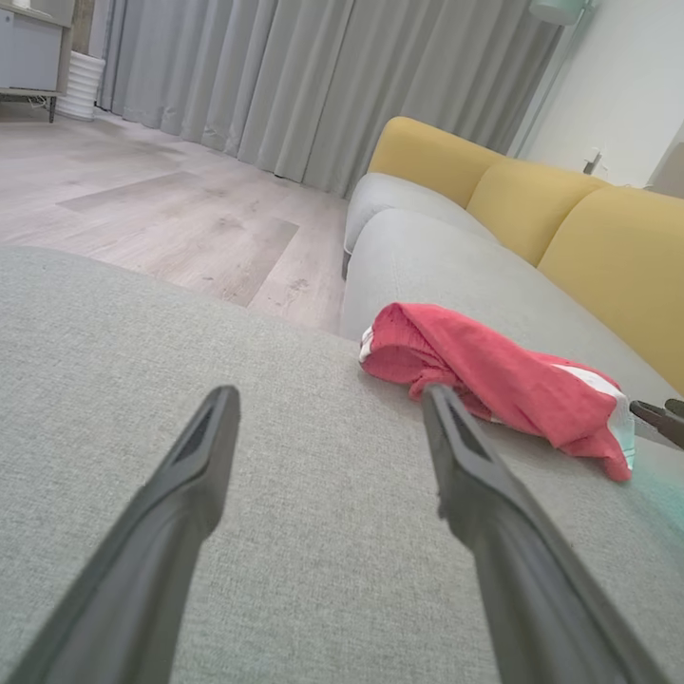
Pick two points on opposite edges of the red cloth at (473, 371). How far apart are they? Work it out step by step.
Actual span ≈ 19.0 cm
Edge pixels: (371, 331), (607, 425)
Span in pixels = √((607 - 371)² + (425 - 331)²) = 254 px
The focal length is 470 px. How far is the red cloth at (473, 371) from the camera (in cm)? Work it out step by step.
Distance from the camera = focal length × actual span / span in pixels = 470 × 19.0 / 254 = 35.2 cm
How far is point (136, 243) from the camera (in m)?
1.438
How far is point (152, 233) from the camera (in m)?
1.557
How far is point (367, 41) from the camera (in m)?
3.106
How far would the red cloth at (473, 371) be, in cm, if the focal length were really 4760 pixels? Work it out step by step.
Distance from the camera = focal length × actual span / span in pixels = 4760 × 19.0 / 254 = 356.1 cm
